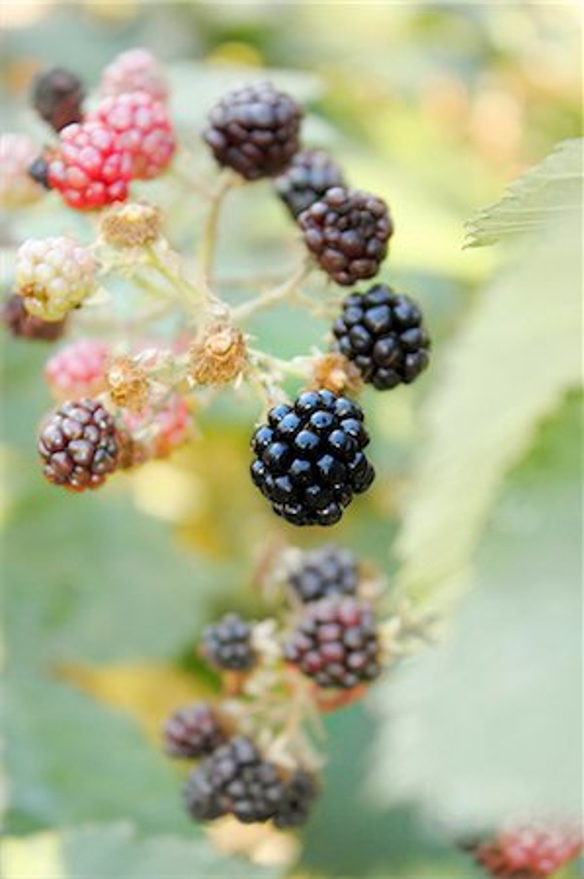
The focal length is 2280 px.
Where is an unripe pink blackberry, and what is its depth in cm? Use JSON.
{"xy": [139, 129], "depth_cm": 37.4}
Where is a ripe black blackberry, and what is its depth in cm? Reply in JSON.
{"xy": [313, 458], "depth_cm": 31.1}
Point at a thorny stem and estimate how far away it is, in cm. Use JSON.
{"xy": [274, 293], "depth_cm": 36.0}
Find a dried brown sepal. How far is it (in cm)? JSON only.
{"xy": [217, 356], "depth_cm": 32.0}
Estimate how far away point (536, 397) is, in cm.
33.3
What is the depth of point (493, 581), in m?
0.296
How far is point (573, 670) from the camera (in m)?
0.286
